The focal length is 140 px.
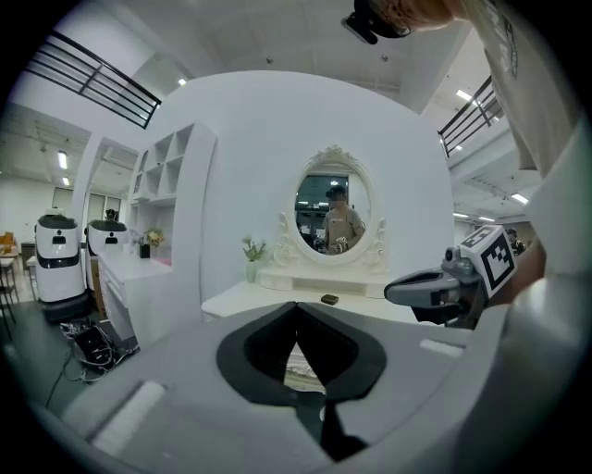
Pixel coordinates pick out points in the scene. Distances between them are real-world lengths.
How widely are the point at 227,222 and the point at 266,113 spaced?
3.249ft

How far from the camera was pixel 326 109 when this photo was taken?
33.50 inches

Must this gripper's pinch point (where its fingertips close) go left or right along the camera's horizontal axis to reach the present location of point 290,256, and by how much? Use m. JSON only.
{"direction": "left", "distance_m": 0.040}

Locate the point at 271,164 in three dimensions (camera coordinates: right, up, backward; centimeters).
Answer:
(-17.8, 51.9, -92.4)

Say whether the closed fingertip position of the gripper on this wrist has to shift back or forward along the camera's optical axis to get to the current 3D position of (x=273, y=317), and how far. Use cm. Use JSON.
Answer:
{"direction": "back", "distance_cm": 2.8}

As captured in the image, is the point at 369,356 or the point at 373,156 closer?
the point at 369,356

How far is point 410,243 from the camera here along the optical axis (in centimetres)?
71.9

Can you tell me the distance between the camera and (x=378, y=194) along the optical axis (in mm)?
764

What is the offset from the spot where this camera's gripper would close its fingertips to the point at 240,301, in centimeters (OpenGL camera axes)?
(-24.6, -22.4, -43.7)

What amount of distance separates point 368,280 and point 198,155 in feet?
4.804

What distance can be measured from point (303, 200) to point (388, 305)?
29.15 inches

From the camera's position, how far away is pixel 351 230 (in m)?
0.821

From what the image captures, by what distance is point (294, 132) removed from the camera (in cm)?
89.7

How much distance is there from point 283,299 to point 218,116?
1.749 meters

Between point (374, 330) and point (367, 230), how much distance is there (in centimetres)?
81.0

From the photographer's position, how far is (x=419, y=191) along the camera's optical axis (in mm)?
716

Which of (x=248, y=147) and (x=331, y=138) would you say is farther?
(x=248, y=147)

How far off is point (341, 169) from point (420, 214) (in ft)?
1.918

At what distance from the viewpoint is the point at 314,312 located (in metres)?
0.087

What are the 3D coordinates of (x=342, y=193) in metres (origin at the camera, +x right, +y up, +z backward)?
(0.291, 0.277, -0.834)

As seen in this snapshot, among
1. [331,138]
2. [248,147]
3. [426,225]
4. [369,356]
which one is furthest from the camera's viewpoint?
[248,147]

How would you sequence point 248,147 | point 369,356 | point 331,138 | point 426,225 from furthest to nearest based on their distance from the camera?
point 248,147 > point 331,138 > point 426,225 > point 369,356

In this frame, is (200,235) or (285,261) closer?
(285,261)

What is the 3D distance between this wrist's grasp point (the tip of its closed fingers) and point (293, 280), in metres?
0.637

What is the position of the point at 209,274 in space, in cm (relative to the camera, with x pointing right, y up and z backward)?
(-70.1, -30.4, -100.3)

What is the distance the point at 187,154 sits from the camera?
0.783 m

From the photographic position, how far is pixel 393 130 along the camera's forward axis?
29.55 inches
